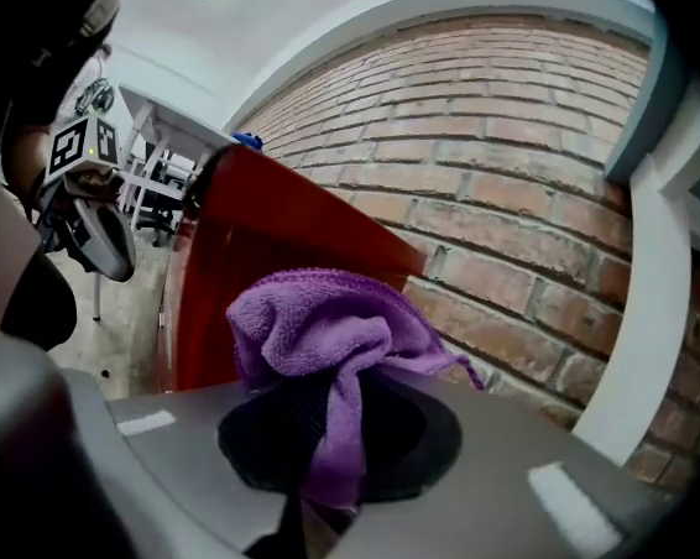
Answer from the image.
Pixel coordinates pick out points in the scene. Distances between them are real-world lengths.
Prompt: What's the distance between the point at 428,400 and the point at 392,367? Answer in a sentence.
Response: As the crow flies, the point at 428,400 to the point at 392,367 is 1.4 inches.

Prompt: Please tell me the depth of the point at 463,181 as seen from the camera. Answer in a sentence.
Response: Relative to the camera, the point at 463,181 sits at a depth of 8.5 inches.

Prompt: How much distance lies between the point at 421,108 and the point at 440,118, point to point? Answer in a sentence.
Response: The segment joining the point at 421,108 and the point at 440,118 has a length of 2.3 inches.

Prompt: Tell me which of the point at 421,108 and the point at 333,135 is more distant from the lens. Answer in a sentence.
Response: Comparing the point at 421,108 with the point at 333,135, the object at greater depth is the point at 333,135.

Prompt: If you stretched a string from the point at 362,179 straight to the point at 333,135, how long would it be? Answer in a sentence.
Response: Between the point at 362,179 and the point at 333,135, the distance is 8.5 inches.

